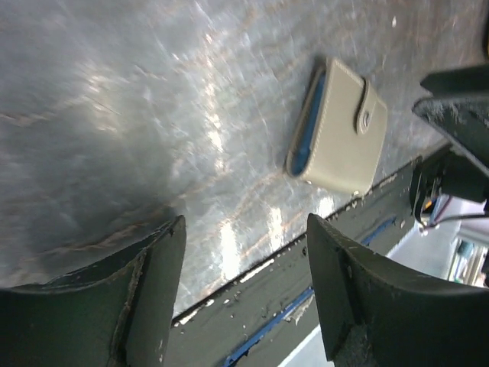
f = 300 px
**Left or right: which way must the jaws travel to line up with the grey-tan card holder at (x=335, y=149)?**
right

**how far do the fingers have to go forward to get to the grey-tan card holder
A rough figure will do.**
roughly 7 cm

